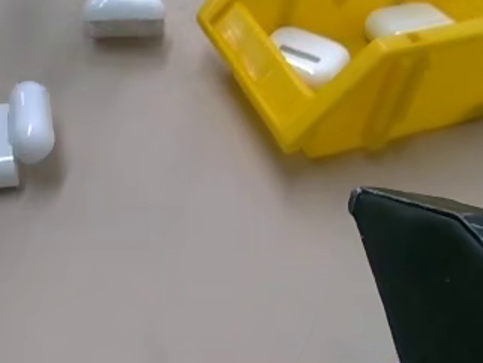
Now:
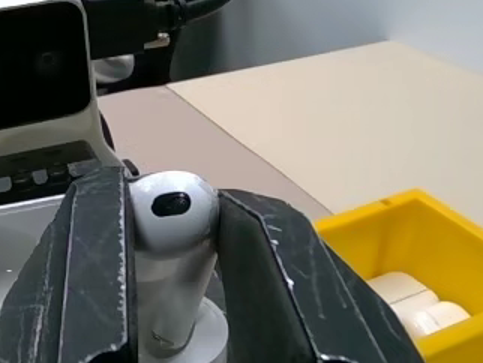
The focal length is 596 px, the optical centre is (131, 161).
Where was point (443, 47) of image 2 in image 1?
out of view
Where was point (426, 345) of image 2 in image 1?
[433, 36]
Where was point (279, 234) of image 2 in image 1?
on the gripper
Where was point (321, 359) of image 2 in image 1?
on the gripper
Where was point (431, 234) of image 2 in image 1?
out of view
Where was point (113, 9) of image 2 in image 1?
out of view
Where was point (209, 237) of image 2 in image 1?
on the gripper
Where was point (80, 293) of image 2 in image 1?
on the gripper
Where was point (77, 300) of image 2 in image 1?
on the gripper
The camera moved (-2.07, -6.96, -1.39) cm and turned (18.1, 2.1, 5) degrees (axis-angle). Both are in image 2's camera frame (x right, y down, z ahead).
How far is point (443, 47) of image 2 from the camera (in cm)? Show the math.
Same point in image 1: out of view, so can't triangulate
Depth by eye ≈ 78.2 cm
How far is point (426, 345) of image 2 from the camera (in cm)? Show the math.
Same point in image 1: (433, 36)
Lens distortion: small
Corrected for the turn = (433, 36) rotated by (-18.1, -2.1, -5) degrees = (396, 203)
Parallax in y = 203 − 345 = -142 px
Pixels from centre = 203 − 161 = 42 px
Depth = (focal length × move down − pixels from centre × move ahead) ÷ parallax = (596 × (-6.96) − 42 × (-1.39)) ÷ (-142) = (-4148.16 − (-58.38)) ÷ (-142) = -4089.78 ÷ (-142) = 28.8 cm
